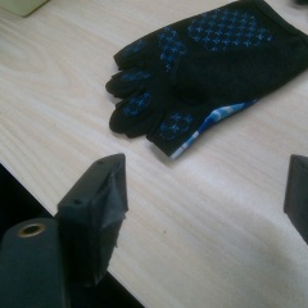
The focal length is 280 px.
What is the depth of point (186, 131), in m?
0.152
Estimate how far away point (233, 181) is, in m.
0.138
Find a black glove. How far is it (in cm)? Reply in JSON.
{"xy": [211, 71], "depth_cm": 16.6}
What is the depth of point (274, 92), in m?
0.163
